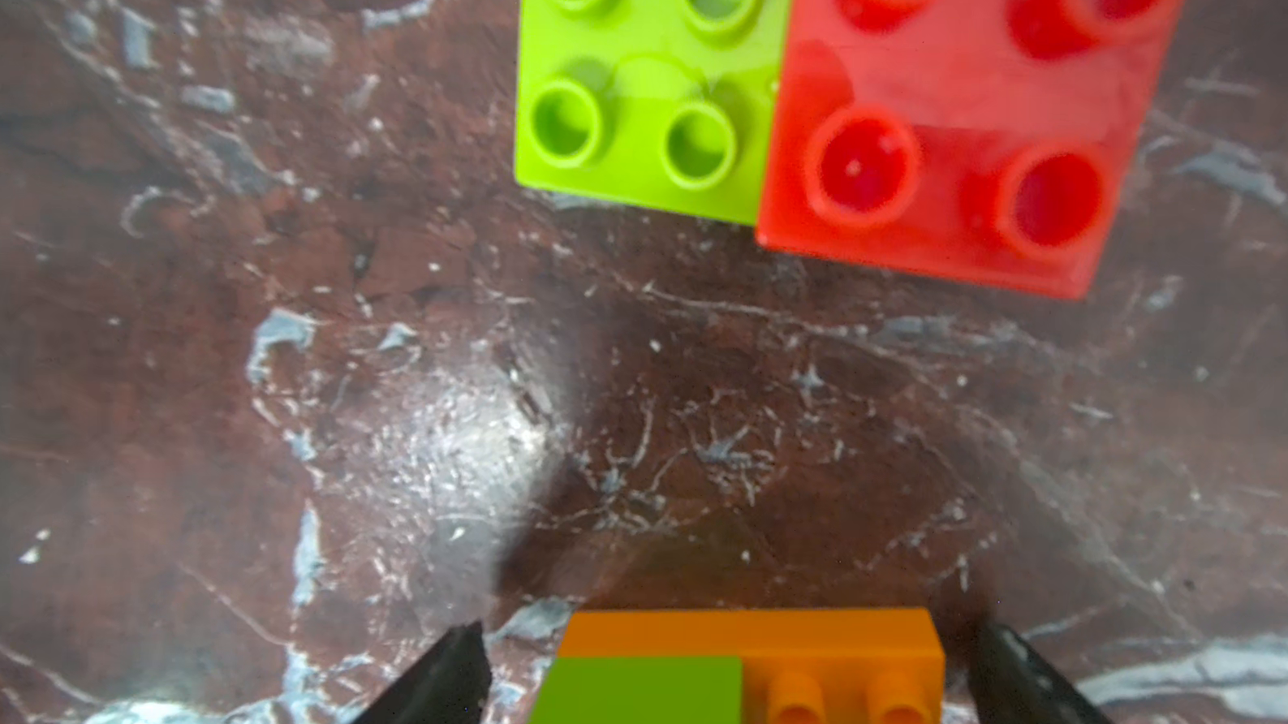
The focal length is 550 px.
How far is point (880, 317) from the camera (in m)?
0.083
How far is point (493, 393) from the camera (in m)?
0.091
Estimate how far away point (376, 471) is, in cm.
9.6
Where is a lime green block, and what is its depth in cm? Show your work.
Pixel: (626, 717)
Edge pixels: (529, 719), (740, 719)
Apparent size = 740 − 529 = 211 px
Physical size ≈ 3.0 cm
Depth = focal length × physical size ÷ apparent size = 550 × 3.0 ÷ 211 = 7.8 cm
